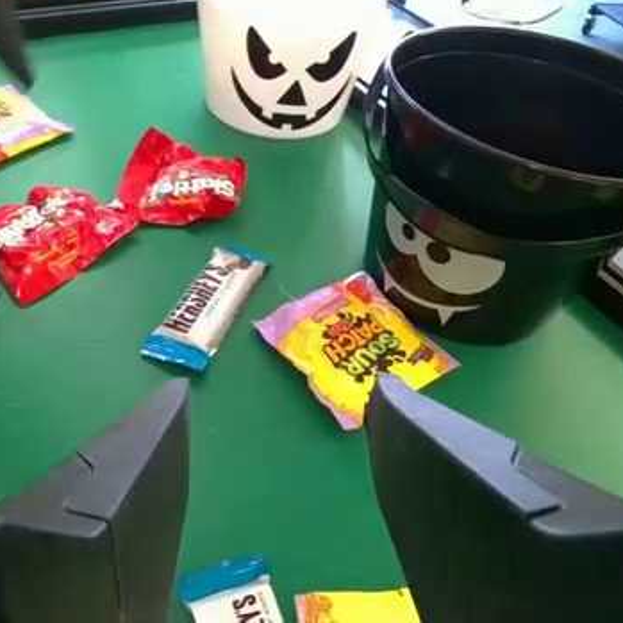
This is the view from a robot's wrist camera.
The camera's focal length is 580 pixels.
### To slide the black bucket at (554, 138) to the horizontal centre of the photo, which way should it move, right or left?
left

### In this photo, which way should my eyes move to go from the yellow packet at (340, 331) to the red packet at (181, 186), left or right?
left

